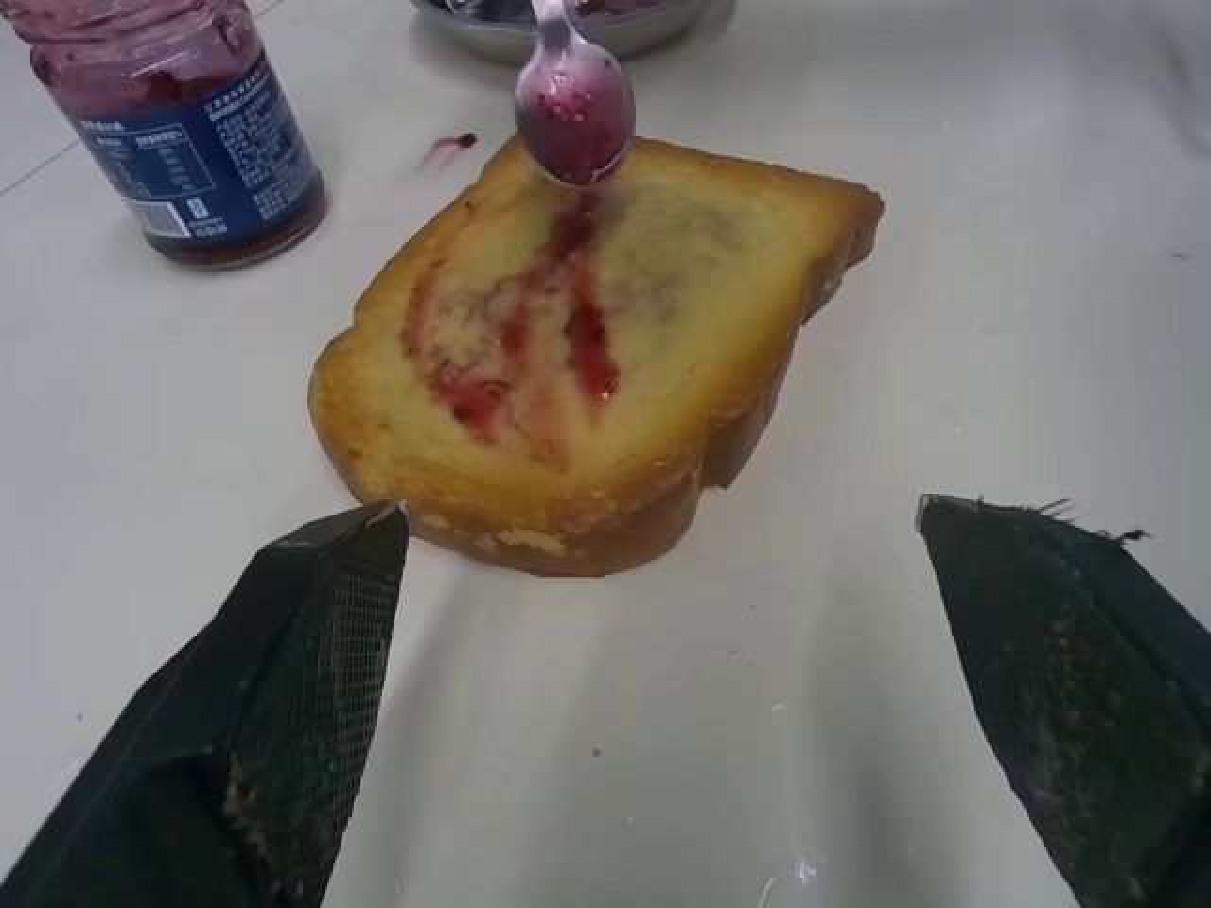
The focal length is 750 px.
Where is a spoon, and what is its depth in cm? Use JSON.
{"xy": [572, 104], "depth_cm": 16.7}
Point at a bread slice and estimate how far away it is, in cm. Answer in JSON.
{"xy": [587, 352], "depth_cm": 17.0}
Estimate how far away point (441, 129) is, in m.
0.275
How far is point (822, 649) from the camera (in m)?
0.143
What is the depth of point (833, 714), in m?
0.135
